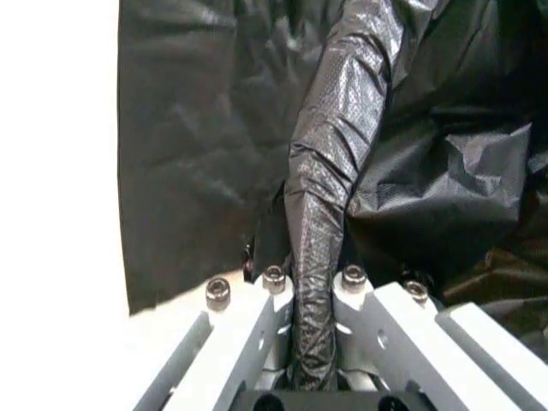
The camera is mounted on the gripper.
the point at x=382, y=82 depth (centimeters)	11.3
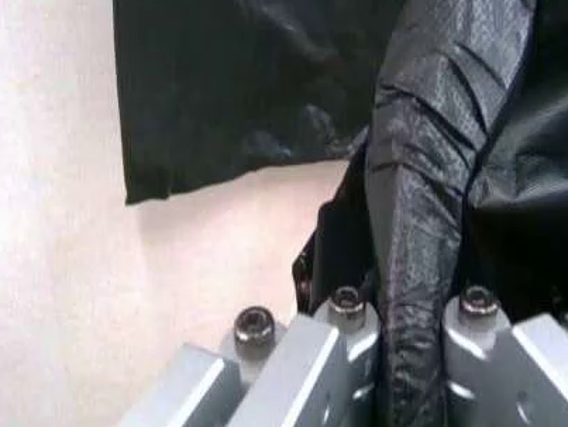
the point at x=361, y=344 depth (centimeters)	8.9
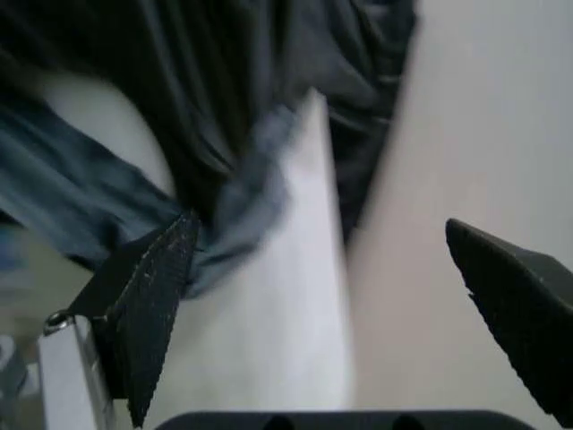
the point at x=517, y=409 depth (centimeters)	36.3
